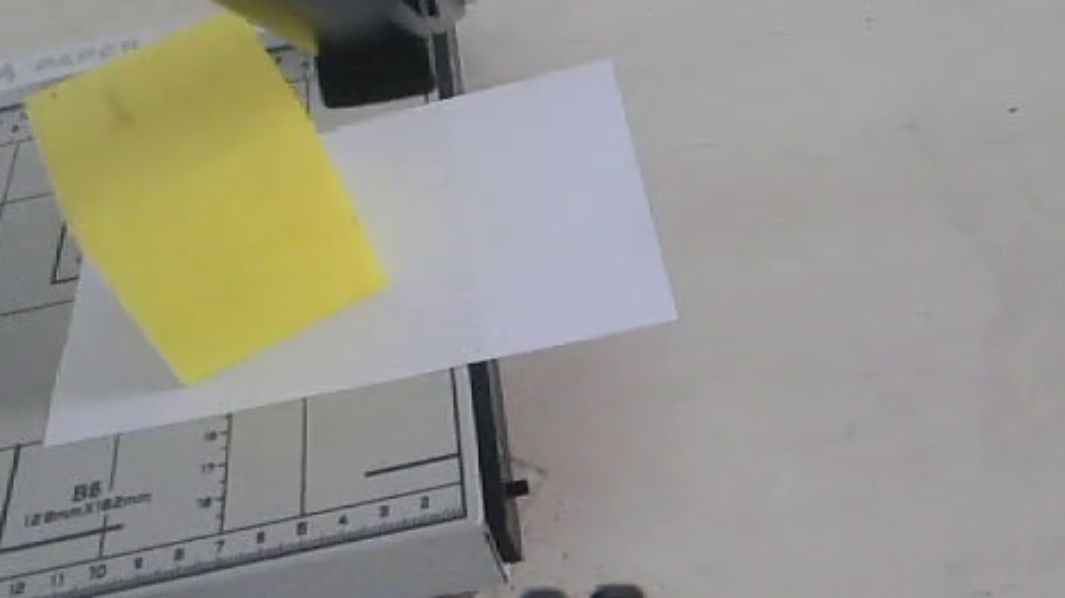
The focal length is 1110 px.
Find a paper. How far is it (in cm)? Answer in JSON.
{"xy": [199, 192], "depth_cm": 25.9}
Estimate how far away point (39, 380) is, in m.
0.305
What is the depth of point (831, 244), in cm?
33.6
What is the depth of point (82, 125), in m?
0.273
